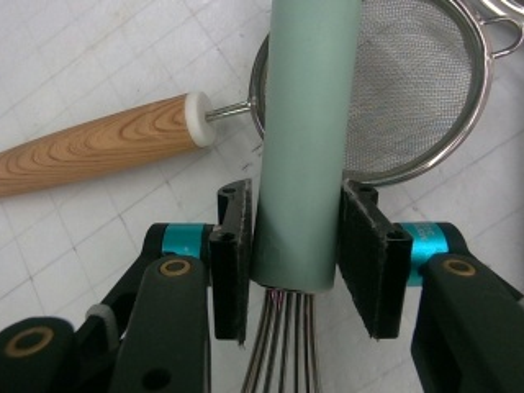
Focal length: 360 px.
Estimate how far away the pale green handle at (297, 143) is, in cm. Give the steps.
Actual span ≈ 2.0 cm
Edge pixels: (266, 141), (344, 147)
Span in the image = √((344 - 266)² + (147 - 141)²) = 78 px
Distance from the camera = focal length × actual span / span in the image = 360 × 2.0 / 78 = 9.2 cm
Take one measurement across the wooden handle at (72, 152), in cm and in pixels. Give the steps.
Actual span ≈ 1.9 cm
Edge pixels: (66, 129), (80, 179)
Span in the image = √((80 - 66)² + (179 - 129)²) = 52 px
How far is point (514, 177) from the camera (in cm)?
11.0
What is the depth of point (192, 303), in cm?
6.0
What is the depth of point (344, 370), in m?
0.112
